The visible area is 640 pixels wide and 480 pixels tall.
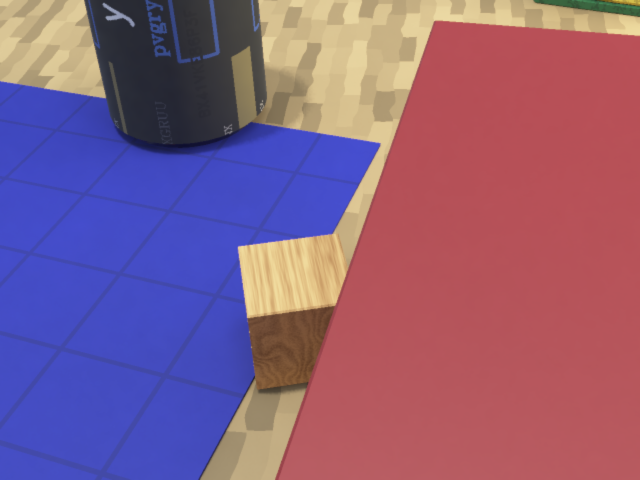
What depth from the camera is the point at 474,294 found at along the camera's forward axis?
0.18m

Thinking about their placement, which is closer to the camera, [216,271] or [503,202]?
[503,202]

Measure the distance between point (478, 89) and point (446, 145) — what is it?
29mm

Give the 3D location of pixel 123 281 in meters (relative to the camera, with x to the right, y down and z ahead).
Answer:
(-0.074, 0.016, 0.328)

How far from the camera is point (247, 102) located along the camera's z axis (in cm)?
39.3

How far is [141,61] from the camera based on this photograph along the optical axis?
1.194 feet

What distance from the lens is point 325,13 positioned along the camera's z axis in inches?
19.74

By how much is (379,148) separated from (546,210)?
0.20 m

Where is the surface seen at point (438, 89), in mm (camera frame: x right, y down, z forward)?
(33, -42, 240)

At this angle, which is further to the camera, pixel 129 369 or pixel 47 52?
pixel 47 52

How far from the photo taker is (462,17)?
49.0cm

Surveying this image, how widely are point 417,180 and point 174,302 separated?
13.9 cm

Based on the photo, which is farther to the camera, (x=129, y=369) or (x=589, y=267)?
(x=129, y=369)

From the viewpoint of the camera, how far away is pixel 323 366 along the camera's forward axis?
0.16 meters

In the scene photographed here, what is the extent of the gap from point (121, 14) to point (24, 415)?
165 millimetres

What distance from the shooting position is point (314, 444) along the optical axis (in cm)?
15.0

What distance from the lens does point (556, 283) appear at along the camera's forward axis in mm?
178
